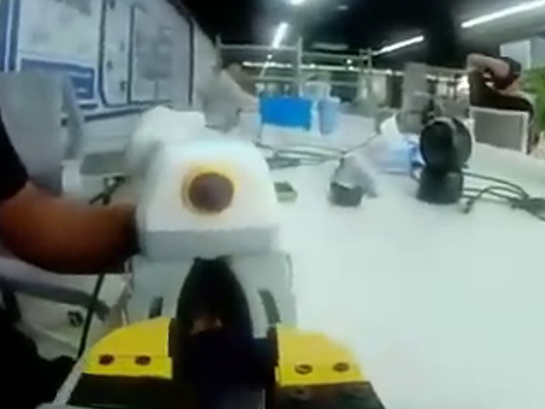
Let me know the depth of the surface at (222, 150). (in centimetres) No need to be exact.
I'd estimate 18 centimetres.
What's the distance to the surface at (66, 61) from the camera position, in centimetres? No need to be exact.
It's about 201 centimetres away.
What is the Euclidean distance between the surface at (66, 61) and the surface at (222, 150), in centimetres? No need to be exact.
Looks like 245 centimetres.
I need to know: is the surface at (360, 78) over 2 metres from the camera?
Yes.
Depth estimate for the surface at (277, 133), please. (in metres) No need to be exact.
Approximately 1.32 metres.
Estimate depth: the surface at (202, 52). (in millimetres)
About 5249 millimetres from the camera.
